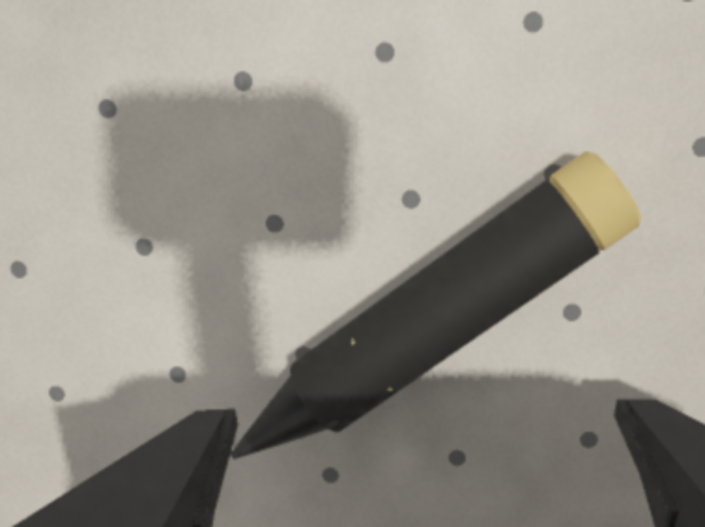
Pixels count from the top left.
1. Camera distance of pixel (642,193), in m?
0.134 m
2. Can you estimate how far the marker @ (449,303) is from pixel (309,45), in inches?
2.3 in
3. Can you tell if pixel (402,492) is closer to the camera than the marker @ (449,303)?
no
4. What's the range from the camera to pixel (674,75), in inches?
5.1 in
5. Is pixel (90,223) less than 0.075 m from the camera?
no
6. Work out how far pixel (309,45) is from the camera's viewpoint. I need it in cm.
13.8 cm
